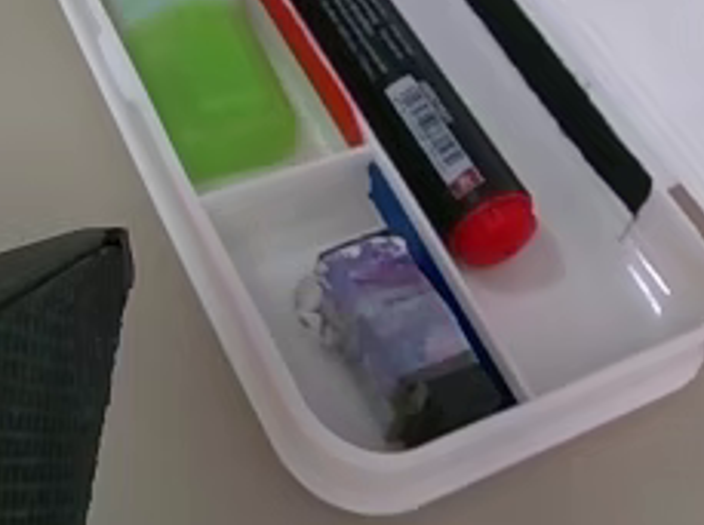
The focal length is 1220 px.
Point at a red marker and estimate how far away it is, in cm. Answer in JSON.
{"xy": [438, 142], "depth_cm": 25.1}
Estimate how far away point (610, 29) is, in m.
0.283
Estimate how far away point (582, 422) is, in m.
0.225
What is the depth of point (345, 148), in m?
0.259
